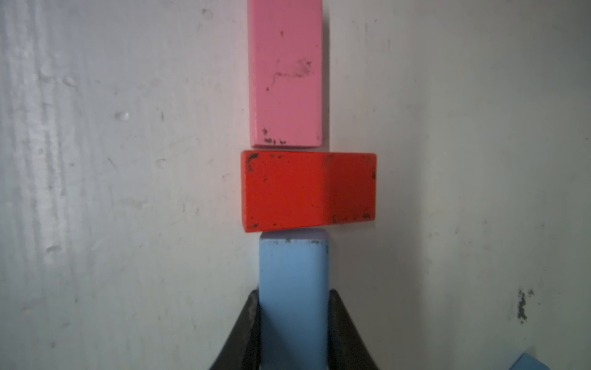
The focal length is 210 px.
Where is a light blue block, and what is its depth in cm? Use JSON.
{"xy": [292, 251], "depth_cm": 8.1}
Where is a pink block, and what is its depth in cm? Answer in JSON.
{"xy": [284, 22], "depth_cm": 7.8}
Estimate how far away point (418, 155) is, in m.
0.12
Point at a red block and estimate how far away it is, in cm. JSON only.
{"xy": [302, 189], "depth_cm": 8.5}
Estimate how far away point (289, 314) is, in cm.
8.1
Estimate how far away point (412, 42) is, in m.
0.12
